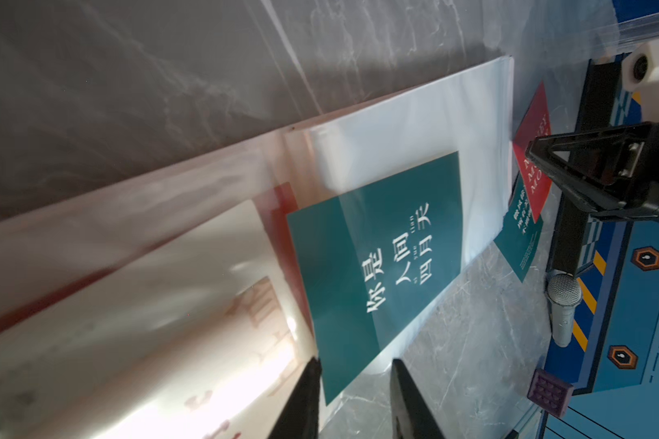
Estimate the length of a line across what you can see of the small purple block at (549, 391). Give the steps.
Real size ≈ 6.0 cm
Opposite edges: (541, 407), (557, 377)
Size in the image = √((557 - 541)² + (407 - 377)²) = 34 px
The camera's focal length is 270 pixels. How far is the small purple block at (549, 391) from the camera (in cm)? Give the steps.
Distance = focal length · real size / size in the image = 270 · 6.0 / 34 = 47.6 cm
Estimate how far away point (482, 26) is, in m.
0.21
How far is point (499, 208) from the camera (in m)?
0.27
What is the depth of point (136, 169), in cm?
9.2
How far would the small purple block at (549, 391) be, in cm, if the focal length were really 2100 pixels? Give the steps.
Distance = focal length · real size / size in the image = 2100 · 6.0 / 34 = 370.6 cm
